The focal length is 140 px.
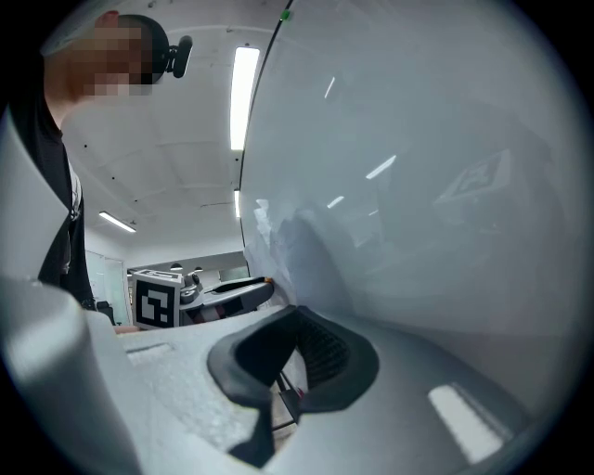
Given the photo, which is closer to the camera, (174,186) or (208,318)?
(208,318)

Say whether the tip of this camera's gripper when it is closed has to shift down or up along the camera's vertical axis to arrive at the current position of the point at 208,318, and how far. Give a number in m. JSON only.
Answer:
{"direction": "down", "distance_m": 0.053}

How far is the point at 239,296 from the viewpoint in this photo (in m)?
0.17

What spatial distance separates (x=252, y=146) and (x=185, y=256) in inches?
188.55

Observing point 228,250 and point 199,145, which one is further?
point 228,250

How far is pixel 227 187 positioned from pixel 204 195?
2.368 ft

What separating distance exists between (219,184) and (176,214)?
6.111ft

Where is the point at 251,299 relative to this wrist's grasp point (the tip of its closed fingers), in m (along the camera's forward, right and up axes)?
(0.072, -0.058, -0.035)

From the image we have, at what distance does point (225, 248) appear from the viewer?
401.9 centimetres

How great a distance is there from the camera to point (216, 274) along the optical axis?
205.10 inches

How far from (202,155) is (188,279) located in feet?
10.86

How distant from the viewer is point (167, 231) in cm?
340.5

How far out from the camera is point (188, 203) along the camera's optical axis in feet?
11.06

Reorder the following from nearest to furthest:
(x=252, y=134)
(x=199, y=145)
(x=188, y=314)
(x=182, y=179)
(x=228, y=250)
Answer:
(x=188, y=314)
(x=252, y=134)
(x=199, y=145)
(x=182, y=179)
(x=228, y=250)

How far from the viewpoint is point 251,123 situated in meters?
0.36

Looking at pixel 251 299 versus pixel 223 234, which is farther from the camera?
pixel 223 234

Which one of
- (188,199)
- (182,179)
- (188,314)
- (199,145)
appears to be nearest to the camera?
(188,314)

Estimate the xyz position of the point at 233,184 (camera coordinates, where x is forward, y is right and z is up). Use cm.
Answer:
(327.8, -165.5, 132.1)

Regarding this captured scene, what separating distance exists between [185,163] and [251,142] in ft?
10.86

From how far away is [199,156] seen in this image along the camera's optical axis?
7.642 ft

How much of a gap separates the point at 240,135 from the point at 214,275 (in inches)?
215.59

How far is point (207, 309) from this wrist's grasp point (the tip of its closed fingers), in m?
0.12

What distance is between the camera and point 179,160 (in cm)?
224.5

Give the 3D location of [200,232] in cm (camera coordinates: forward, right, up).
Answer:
(375.9, -298.7, 10.3)

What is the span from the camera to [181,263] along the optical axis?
13.263 ft

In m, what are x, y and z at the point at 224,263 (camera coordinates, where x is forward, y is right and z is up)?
(4.560, -2.610, -0.962)
